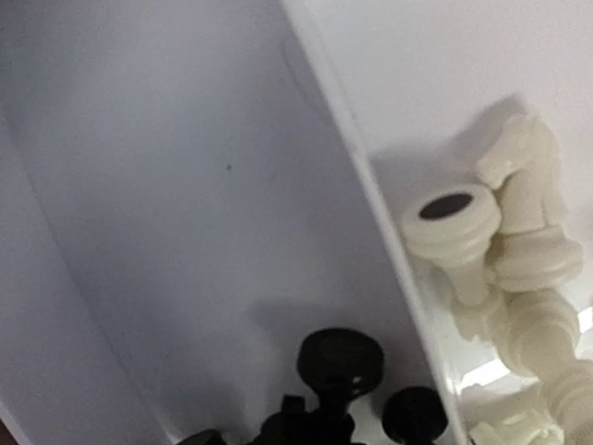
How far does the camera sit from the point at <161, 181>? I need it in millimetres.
~86 mm
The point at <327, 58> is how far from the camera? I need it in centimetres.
~7.4 cm
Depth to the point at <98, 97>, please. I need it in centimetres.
~8.4 cm
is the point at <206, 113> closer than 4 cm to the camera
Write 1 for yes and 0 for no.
0
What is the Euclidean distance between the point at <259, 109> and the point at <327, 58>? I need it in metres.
~0.017 m
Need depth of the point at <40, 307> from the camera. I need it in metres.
~0.083 m
